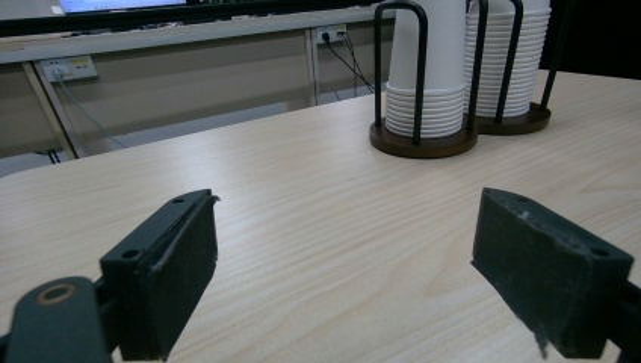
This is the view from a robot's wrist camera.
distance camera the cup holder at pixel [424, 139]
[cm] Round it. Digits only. 31
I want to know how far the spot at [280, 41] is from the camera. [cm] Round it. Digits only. 157
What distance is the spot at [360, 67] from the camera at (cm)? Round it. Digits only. 161
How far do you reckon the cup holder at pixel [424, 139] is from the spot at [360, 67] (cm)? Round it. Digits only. 141
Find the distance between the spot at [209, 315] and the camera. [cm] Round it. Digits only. 16
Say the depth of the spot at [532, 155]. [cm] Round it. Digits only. 29
